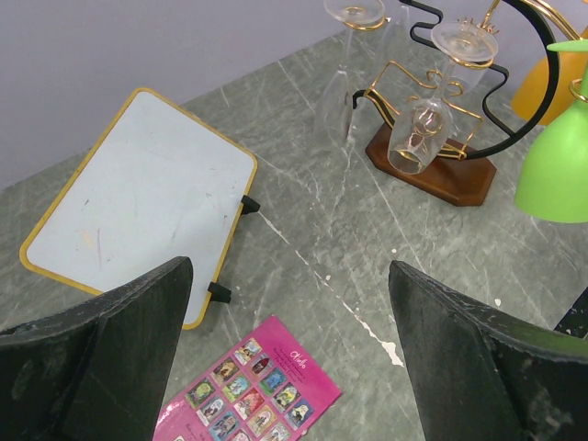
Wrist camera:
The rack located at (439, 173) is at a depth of 61.4 cm.
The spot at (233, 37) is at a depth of 67.8 cm.
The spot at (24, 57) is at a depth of 48.4 cm.
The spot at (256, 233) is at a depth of 55.3 cm.
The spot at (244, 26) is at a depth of 67.7 cm.
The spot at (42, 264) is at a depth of 37.5 cm.
